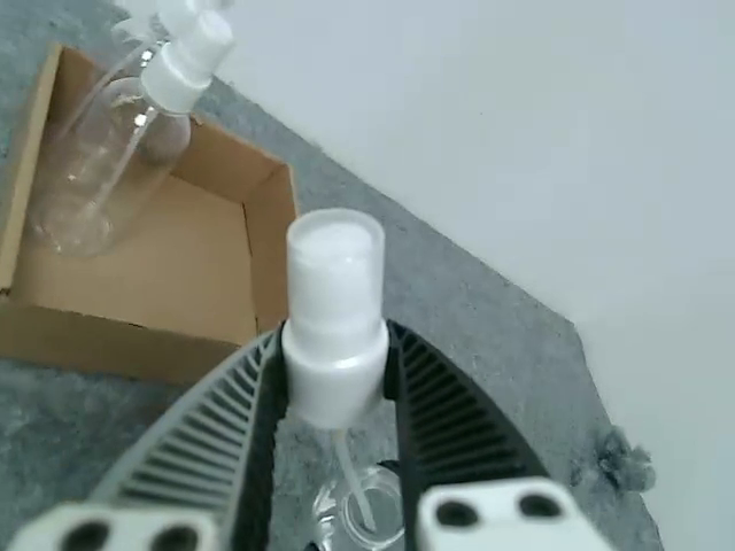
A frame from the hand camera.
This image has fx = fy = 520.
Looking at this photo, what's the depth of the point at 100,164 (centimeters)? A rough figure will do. roughly 27 cm
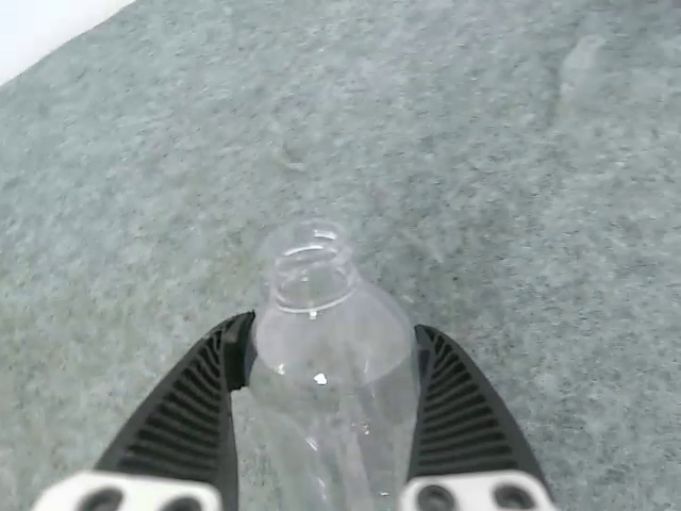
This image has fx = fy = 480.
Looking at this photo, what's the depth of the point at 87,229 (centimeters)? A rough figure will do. roughly 31 cm
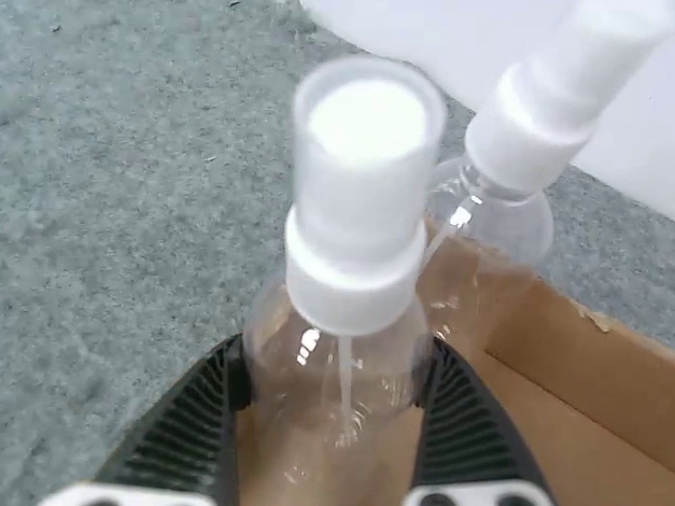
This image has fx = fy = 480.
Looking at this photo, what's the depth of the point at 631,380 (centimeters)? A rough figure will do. roughly 18 cm
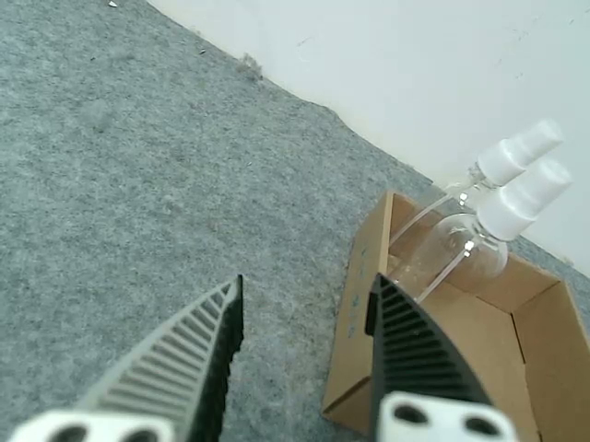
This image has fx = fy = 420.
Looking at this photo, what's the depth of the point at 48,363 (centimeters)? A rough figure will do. roughly 21 cm
